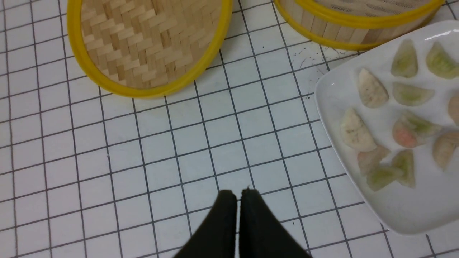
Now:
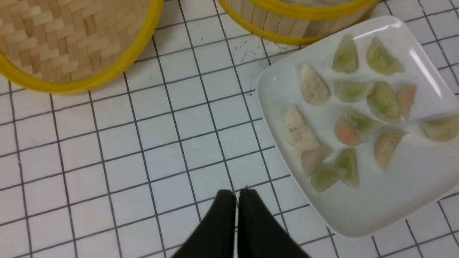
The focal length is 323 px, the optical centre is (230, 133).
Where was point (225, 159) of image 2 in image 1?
[283, 157]
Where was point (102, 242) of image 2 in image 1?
[175, 225]
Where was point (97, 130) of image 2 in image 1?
[172, 129]
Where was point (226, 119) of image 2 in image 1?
[285, 121]
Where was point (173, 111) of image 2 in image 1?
[236, 113]
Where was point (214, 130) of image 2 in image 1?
[273, 130]
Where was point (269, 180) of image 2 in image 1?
[325, 178]
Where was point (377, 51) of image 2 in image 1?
[438, 56]
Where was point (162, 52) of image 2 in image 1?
[227, 60]
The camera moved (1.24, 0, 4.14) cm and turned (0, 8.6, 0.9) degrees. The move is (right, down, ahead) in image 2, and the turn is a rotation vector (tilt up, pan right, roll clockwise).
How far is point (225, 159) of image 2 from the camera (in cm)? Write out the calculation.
In image 1: (283, 157)
Lens distortion: small
With the camera's turn undone = (283, 157) rotated by (0, -8.6, -0.9) degrees = (234, 156)
Disparity in x = 234 - 225 = 9 px, too small to triangulate
Depth ≈ 40.2 cm
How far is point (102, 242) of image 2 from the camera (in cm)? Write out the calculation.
In image 1: (175, 225)
Lens distortion: small
With the camera's turn undone = (175, 225) rotated by (0, -8.6, -0.9) degrees = (125, 230)
Disparity in x = 125 - 102 = 23 px
Pixels from centre = 125 - 230 = -105 px
Depth = (focal length × move right - pixels from centre × move ahead) / disparity = (323 × 1.24 - (-105) × 4.14) / 23 = (400.52 - (-434.7)) / 23 = 835.22 / 23 = 36.3 cm
